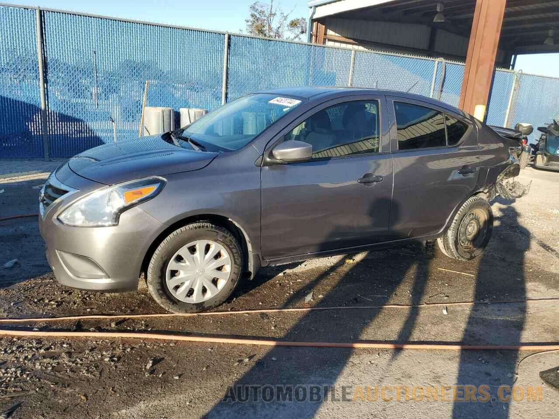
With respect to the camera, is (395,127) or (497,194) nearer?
(395,127)

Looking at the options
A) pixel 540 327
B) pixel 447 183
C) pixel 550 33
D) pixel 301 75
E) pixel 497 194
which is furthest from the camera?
pixel 550 33

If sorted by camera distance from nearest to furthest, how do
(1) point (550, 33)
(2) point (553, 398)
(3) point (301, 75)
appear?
1. (2) point (553, 398)
2. (3) point (301, 75)
3. (1) point (550, 33)

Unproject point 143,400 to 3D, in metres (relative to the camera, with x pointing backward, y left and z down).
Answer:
(-2.62, 0.78, 1.09)

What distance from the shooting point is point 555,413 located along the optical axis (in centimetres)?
271

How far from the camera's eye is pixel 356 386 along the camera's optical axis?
2859 millimetres

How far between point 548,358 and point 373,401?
1.46m

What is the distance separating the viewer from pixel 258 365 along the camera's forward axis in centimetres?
301

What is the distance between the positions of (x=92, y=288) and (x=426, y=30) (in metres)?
25.2

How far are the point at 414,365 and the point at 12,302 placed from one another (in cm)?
307

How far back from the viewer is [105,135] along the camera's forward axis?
984 cm

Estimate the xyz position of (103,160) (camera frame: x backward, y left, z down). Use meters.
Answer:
(-3.55, 1.36, -0.38)

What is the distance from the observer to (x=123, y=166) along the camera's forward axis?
11.0 feet

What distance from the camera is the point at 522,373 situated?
3.08m

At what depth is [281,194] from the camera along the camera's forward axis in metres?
3.59

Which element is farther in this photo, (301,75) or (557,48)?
(557,48)

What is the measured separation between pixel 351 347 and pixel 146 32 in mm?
8711

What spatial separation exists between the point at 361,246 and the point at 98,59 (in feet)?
25.2

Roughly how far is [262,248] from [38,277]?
80.5 inches

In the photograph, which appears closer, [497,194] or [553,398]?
[553,398]

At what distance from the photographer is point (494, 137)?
498cm

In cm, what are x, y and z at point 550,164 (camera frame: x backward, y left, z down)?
(-1209, -715, -118)

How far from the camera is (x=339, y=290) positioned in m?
4.19
